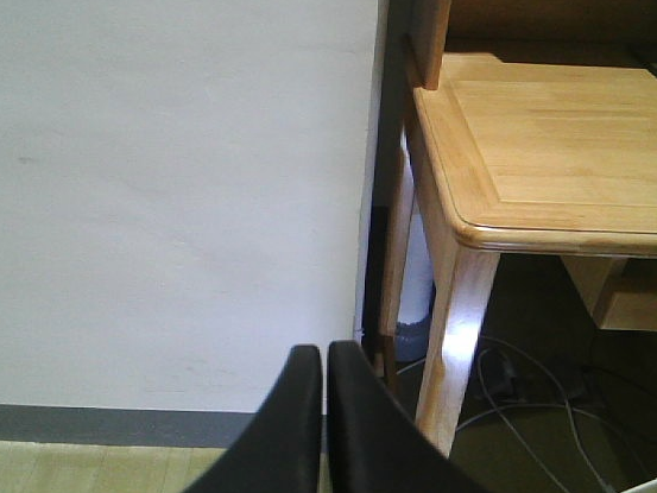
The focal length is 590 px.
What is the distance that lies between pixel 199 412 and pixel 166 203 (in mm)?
455

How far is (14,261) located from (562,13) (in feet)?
2.966

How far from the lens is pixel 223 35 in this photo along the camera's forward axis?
68.9 centimetres

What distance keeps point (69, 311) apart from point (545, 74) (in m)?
0.801

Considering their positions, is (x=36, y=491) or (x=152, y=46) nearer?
(x=152, y=46)

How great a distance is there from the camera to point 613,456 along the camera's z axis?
1.208 meters

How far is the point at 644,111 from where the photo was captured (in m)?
0.688

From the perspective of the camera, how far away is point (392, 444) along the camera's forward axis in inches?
3.18

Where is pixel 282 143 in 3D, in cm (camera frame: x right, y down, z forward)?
(-6.1, -13.6, 77.0)

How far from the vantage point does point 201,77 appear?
720 millimetres

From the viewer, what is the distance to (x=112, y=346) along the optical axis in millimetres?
1004

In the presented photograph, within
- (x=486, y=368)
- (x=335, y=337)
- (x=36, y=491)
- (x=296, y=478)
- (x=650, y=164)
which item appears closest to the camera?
(x=296, y=478)

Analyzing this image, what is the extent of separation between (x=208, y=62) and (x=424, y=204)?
0.312 meters

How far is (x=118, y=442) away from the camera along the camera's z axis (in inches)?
44.89

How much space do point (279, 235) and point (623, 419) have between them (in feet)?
2.970

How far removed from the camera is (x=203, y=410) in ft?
3.596

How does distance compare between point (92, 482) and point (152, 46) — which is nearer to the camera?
point (152, 46)

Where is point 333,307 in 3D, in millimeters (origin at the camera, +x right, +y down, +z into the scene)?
(8, 97, 941)

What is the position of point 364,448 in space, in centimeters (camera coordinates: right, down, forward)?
(0.5, 2.7, 8.0)

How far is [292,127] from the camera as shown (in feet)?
2.483

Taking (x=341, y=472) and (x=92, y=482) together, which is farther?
(x=92, y=482)

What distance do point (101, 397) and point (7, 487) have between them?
8.82 inches

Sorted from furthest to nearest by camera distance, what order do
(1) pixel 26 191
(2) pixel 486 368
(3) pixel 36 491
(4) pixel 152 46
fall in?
(2) pixel 486 368 > (3) pixel 36 491 > (1) pixel 26 191 > (4) pixel 152 46
